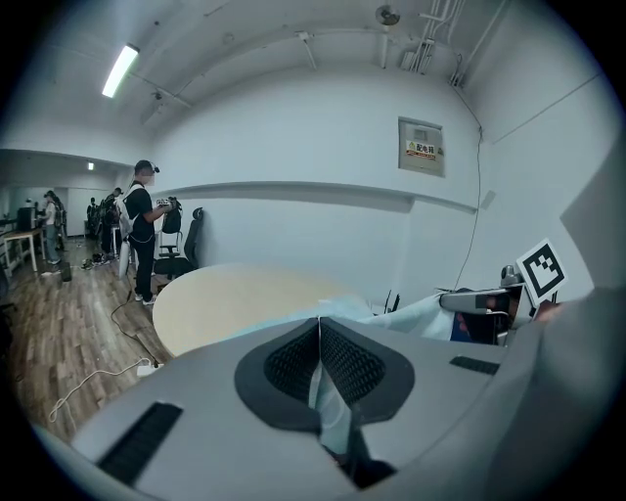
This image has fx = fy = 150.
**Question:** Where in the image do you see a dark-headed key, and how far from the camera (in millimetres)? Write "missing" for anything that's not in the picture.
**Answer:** missing

